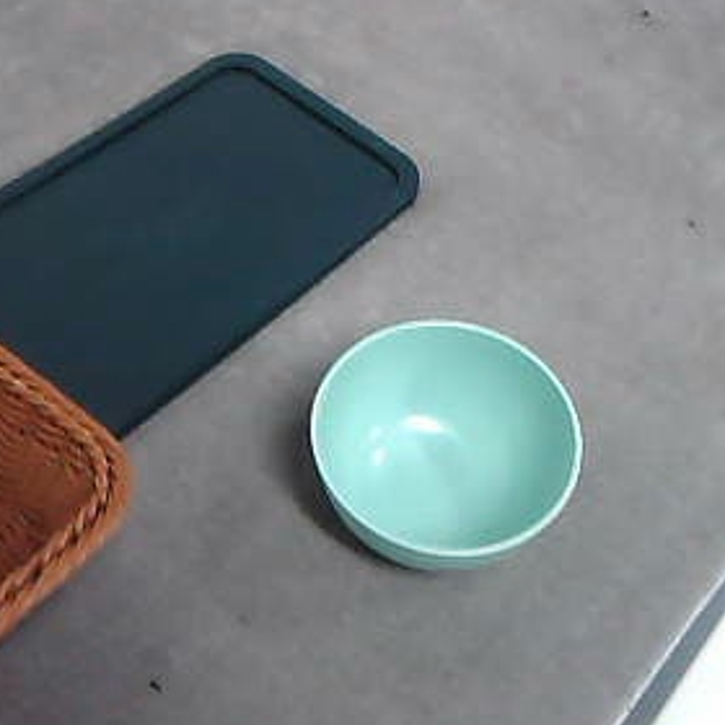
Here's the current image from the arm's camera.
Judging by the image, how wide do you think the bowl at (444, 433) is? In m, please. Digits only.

0.119

